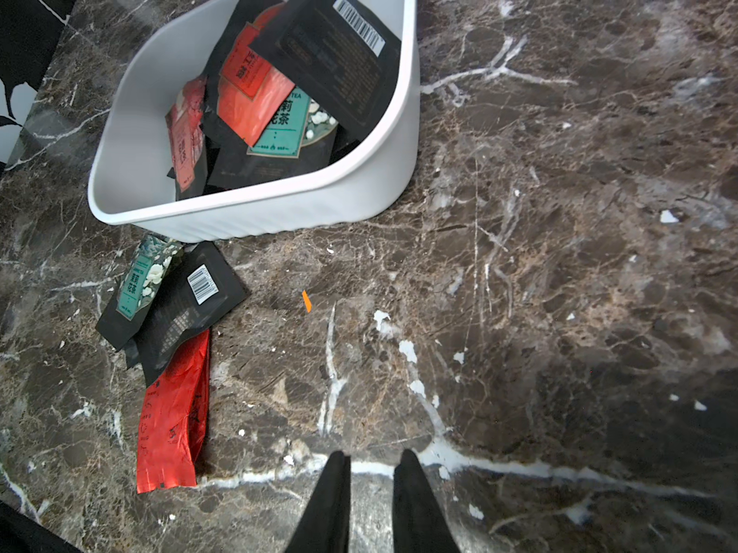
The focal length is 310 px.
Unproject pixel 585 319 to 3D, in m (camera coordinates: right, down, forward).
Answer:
(0.103, 0.019, 0.148)

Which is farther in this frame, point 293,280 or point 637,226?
point 293,280

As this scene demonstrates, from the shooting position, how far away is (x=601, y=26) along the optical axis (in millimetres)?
186

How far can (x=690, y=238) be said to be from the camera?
142 mm

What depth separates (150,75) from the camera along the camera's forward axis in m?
0.261

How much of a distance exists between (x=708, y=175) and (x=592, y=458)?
0.436ft

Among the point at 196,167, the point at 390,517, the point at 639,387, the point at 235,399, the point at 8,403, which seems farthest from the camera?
the point at 8,403

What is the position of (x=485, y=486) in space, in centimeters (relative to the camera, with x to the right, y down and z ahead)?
(5.4, 9.2, 14.3)

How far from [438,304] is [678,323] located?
0.339 feet

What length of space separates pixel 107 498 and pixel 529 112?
38.2cm

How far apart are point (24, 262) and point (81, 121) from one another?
0.617 feet

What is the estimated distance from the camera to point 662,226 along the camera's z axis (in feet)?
0.484

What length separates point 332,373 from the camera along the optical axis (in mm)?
187

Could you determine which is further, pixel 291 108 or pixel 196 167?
pixel 196 167

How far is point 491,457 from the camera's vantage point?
0.146 m

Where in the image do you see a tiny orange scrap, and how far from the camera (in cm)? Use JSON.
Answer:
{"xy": [306, 302], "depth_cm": 20.9}

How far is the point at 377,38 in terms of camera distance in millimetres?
198

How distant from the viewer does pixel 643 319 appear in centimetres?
14.0
